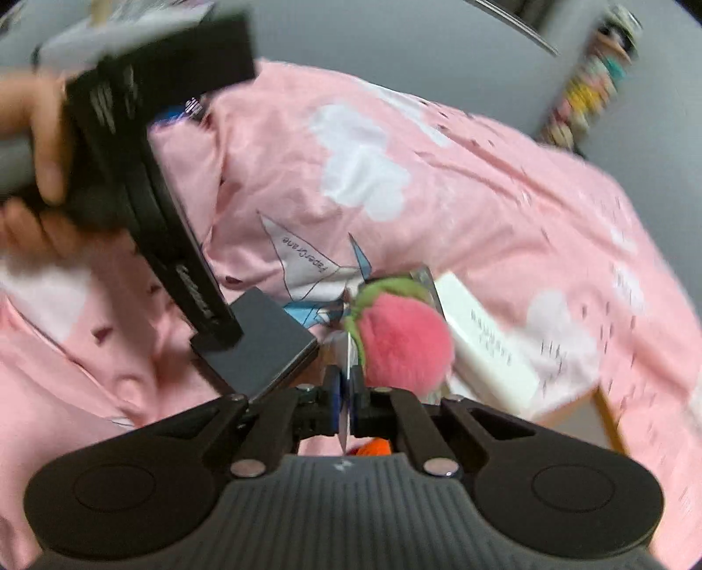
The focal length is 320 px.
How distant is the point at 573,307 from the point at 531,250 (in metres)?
0.106

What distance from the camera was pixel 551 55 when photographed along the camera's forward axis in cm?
125.8

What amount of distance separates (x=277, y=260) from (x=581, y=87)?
2.183 meters

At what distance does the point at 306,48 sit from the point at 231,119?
114.7 cm

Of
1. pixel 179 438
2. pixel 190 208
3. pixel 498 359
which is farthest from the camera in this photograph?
pixel 498 359

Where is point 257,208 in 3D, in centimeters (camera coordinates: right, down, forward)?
(-8.4, -8.1, 29.8)

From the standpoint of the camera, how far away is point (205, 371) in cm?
27.3

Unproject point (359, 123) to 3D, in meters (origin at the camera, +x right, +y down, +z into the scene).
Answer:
(0.019, -0.225, 0.395)

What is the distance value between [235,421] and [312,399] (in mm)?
31

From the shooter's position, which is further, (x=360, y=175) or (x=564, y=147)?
(x=564, y=147)

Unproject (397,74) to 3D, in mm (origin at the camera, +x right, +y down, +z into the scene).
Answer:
(243, -1026, 1282)

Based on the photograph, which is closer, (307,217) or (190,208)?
(190,208)

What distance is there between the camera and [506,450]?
0.191ft

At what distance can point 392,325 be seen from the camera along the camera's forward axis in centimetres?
26.9

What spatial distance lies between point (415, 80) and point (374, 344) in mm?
1551

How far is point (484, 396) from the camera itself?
331mm

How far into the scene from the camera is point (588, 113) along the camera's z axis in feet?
4.562

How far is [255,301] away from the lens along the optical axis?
0.291m

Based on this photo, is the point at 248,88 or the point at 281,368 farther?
the point at 248,88

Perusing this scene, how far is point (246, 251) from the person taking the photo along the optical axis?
0.316 m

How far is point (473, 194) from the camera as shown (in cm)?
39.7

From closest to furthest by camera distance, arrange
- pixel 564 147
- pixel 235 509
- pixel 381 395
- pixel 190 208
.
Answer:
1. pixel 235 509
2. pixel 381 395
3. pixel 190 208
4. pixel 564 147

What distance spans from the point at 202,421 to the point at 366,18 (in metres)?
1.498
